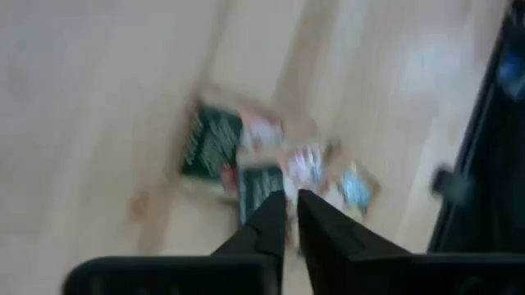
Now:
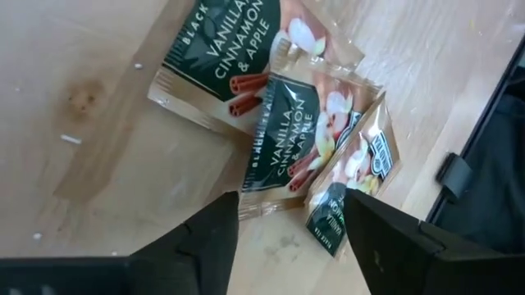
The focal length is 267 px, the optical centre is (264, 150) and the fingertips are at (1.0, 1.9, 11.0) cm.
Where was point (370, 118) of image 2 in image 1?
[335, 165]
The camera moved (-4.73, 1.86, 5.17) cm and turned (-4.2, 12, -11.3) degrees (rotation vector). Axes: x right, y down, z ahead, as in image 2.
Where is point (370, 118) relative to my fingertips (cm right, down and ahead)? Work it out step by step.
In image 1: (335, 165)
Lens distortion: small
With the camera's turn undone = (335, 165) rotated by (4.2, -12, 11.3) degrees = (275, 153)
Disparity in x = 275 − 370 = -95 px
Pixels from centre = 275 − 264 = 11 px
Depth = (focal length × move right − pixels from centre × move ahead) / disparity = (267 × (-4.73) − 11 × 5.17) / (-95) = (-1262.91 − 56.87) / (-95) = -1319.78 / (-95) = 13.9 cm
Right of the camera = (x − centre x) × depth / focal length = (370 − 264) × 13.9 / 267 = 5.5 cm
Down from the camera = (y − centre y) × depth / focal length = (118 − 150) × 13.9 / 267 = -1.7 cm
Offset = (right, down, depth) − fingertips = (5.5, -1.7, 13.9) − (1.0, 1.9, 11.0) = (4.5, -3.6, 2.9) cm
Between the fingers? no
